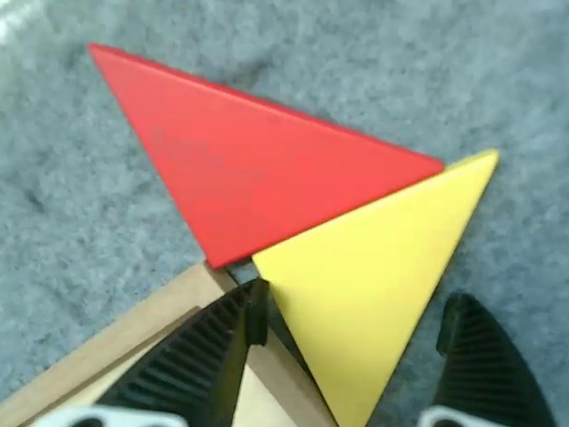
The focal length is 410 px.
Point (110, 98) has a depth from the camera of 118 mm.
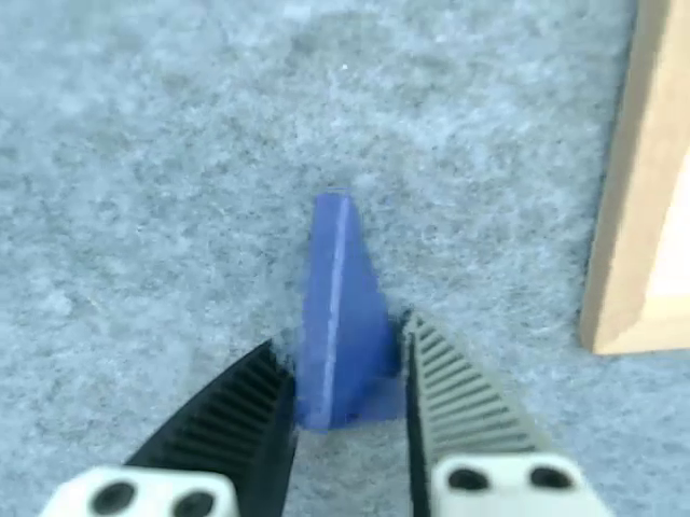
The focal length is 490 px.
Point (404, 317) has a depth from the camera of 118 mm.
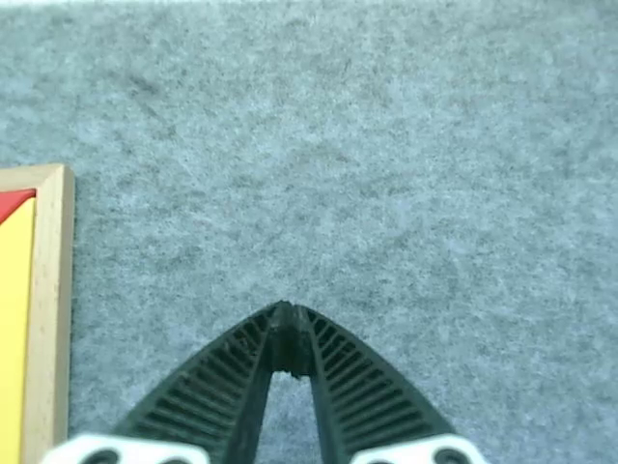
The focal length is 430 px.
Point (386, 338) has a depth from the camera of 151 mm.
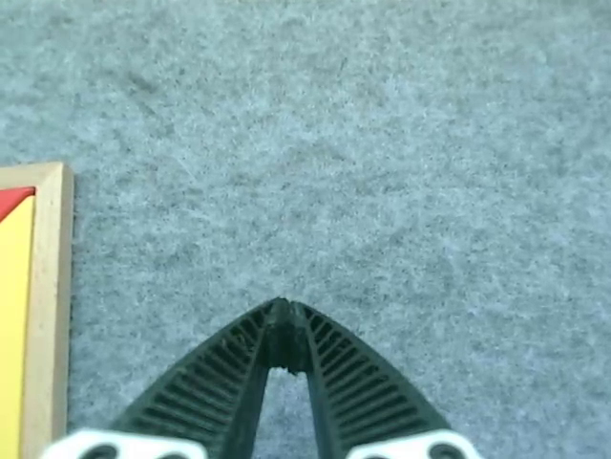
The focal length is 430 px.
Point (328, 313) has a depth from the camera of 153 mm.
